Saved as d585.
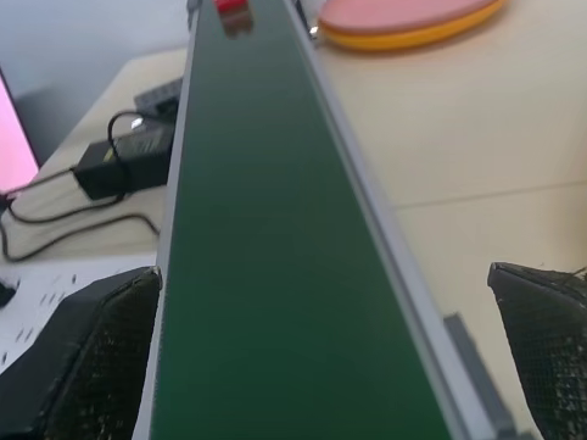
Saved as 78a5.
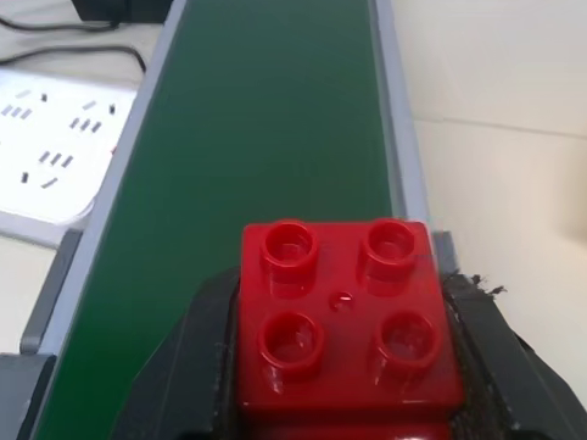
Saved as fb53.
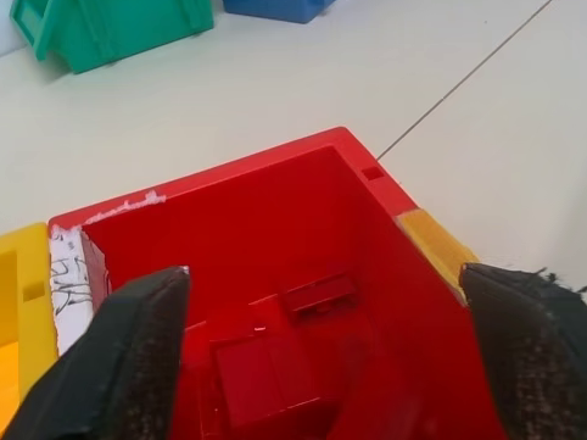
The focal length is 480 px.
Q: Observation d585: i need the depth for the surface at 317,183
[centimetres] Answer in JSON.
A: {"value_cm": 21.6}
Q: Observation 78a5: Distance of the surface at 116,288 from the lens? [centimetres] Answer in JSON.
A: {"value_cm": 12.4}
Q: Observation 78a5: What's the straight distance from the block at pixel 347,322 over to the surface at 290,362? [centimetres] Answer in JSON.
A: {"value_cm": 1.1}
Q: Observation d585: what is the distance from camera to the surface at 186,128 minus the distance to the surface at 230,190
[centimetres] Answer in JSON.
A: {"value_cm": 7.0}
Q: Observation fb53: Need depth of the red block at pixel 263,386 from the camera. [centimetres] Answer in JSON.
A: {"value_cm": 17.7}
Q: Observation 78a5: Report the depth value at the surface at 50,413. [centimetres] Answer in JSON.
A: {"value_cm": 10.2}
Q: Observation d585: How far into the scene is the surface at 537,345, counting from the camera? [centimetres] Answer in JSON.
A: {"value_cm": 8.4}
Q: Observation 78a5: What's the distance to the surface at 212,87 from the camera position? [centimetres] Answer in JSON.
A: {"value_cm": 18.1}
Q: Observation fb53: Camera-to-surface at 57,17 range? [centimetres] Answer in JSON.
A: {"value_cm": 41.8}
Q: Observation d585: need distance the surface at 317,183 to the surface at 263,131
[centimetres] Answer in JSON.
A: {"value_cm": 6.8}
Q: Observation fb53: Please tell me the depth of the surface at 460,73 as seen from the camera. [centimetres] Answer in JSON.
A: {"value_cm": 38.8}
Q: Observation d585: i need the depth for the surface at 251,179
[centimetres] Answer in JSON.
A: {"value_cm": 23.3}
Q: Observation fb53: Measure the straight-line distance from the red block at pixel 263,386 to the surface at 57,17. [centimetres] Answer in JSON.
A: {"value_cm": 39.0}
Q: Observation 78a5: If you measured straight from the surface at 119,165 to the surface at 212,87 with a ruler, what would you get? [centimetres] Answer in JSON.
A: {"value_cm": 4.8}
